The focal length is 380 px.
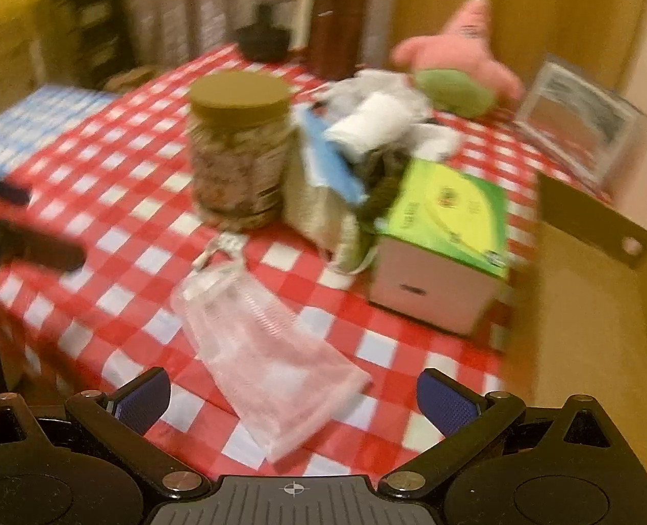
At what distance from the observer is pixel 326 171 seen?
310mm

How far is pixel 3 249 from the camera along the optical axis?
0.108m

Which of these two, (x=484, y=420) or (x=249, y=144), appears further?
(x=249, y=144)

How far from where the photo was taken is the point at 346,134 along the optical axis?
363mm

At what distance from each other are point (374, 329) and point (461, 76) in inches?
19.35

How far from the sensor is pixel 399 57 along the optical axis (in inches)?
24.24

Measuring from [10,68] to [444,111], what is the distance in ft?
5.619

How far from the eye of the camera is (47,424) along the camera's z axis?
70mm

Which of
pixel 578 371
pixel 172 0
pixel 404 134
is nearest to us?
pixel 578 371

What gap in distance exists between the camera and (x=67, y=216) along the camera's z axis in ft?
1.164

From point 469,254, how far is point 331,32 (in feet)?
1.806

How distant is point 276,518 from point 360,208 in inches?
10.92

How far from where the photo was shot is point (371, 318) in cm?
31.1

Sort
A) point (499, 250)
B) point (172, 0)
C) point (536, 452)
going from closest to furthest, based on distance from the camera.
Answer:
point (536, 452)
point (499, 250)
point (172, 0)

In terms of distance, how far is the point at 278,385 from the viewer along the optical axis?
0.255 meters

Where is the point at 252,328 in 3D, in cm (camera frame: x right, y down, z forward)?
(-5.4, 5.0, 28.2)

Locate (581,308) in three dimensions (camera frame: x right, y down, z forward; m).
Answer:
(0.280, 0.046, 0.341)

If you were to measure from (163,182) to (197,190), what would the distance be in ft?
0.293

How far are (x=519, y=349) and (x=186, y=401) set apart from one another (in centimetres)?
25.1

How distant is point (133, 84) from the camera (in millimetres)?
1797

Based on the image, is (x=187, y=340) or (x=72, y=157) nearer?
(x=187, y=340)

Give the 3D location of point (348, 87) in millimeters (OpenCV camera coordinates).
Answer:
(33, -214, 433)

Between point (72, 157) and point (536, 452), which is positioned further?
point (72, 157)
